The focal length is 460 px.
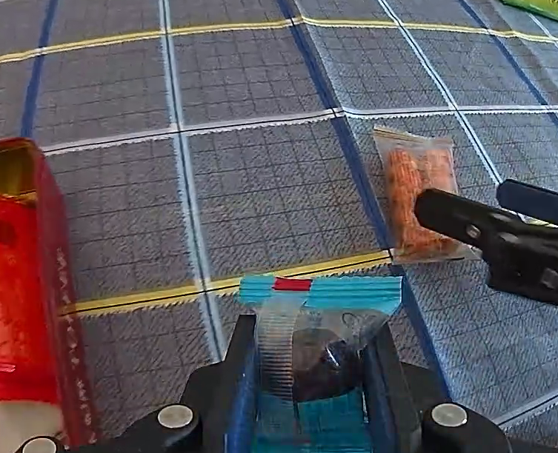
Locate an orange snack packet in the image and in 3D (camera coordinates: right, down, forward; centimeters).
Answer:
[407,175], at (7.6, -3.1, 26.4)

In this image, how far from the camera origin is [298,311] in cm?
11.0

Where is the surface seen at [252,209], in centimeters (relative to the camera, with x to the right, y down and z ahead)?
(-1.5, -0.9, 26.0)

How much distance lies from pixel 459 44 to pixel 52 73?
35.2cm

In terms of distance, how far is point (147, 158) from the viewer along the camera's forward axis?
0.887 feet

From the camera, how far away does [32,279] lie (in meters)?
0.19

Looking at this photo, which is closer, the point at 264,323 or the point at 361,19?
the point at 264,323

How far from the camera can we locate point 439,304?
240mm

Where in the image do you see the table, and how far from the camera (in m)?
(243, 66), 0.322 m

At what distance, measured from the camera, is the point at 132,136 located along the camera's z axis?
0.909 ft

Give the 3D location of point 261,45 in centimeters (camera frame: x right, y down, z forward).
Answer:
(-1.5, -14.1, 33.7)

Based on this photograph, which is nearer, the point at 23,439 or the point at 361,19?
the point at 23,439

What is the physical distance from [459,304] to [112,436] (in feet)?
0.65

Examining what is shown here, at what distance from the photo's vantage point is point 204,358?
0.21 m

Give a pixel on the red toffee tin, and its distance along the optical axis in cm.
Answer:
(61, 274), 20.0 cm

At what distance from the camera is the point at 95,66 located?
1.010ft

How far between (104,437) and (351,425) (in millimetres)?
139

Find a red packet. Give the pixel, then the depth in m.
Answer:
(2, 296), 0.174 m

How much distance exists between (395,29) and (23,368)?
1.243 ft

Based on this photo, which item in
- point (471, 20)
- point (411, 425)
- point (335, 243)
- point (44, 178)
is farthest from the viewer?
point (471, 20)

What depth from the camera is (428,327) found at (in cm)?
23.1
